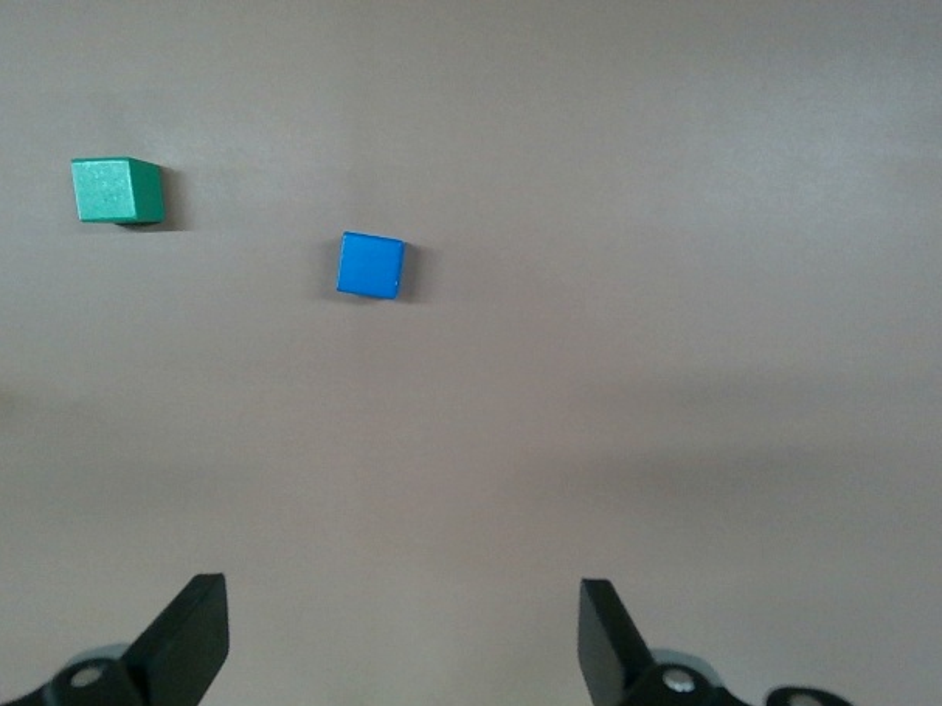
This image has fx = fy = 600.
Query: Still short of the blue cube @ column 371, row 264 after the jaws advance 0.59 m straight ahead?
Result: nope
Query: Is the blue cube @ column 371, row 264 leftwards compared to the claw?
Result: yep
